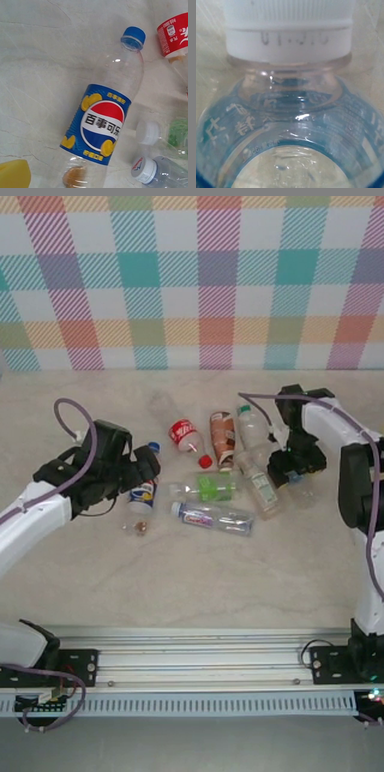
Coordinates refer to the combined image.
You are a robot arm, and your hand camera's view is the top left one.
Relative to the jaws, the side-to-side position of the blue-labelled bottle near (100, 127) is 2 centimeters to the left.
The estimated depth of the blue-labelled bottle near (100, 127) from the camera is 19 centimeters.
